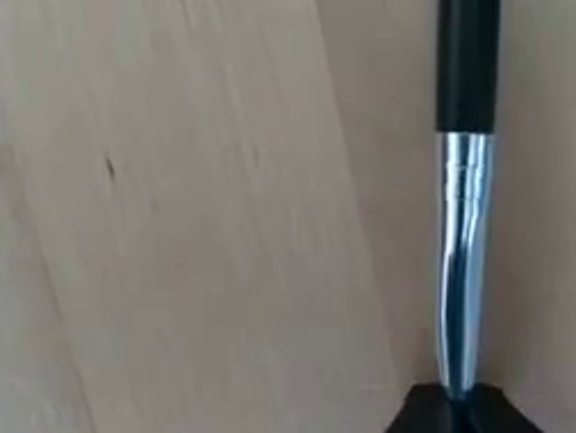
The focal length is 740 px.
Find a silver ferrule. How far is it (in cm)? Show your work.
Position in the image: (467, 149)
Edge pixels: (463, 397), (466, 133)
Size in the image = √((466 − 463)² + (397 − 133)²) = 264 px
Actual size ≈ 3.4 cm
Distance from the camera = focal length × actual size ÷ size in the image = 740 × 3.4 ÷ 264 = 9.5 cm
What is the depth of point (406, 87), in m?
0.088
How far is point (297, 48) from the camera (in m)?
0.088
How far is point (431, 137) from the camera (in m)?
0.089
